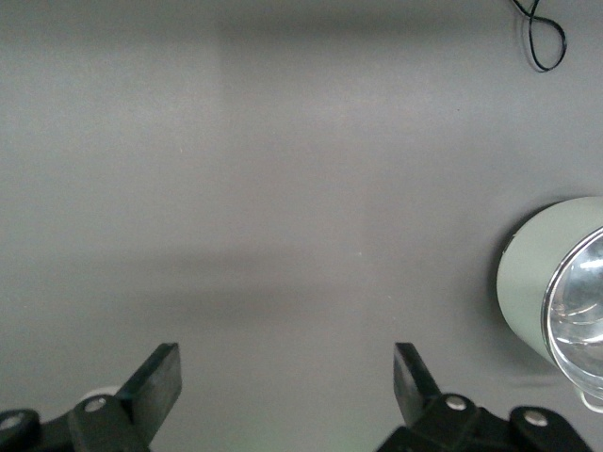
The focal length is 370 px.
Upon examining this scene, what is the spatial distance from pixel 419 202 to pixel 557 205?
19.5cm

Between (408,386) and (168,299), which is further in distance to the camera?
(168,299)

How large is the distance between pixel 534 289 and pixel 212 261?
45.1 cm

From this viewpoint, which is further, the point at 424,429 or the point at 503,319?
the point at 503,319

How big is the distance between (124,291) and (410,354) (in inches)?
21.73

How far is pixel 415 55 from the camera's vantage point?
1.655 feet

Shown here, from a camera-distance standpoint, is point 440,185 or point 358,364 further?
point 358,364

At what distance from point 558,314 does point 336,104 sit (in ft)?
1.50

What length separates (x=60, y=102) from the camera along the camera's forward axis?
0.52 m

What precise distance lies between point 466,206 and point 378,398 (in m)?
0.35

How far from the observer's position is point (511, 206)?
54.3 centimetres

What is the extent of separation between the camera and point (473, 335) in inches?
23.07

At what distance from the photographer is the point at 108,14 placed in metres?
0.50

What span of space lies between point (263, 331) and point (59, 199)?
14.74 inches

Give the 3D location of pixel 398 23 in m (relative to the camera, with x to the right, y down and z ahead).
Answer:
(0.129, -0.281, 0.497)

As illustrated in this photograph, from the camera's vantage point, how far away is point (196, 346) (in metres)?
0.59

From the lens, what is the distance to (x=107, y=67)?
512 millimetres

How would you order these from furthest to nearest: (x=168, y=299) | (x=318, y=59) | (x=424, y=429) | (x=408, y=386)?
(x=168, y=299) → (x=318, y=59) → (x=408, y=386) → (x=424, y=429)

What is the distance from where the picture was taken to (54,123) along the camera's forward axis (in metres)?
0.53

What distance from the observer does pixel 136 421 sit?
0.381ft

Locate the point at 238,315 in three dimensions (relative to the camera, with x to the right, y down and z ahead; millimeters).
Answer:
(-104, 142, 584)

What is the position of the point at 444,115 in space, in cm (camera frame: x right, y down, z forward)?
(20.1, -16.1, 51.9)

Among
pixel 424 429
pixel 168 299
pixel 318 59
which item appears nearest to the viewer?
pixel 424 429
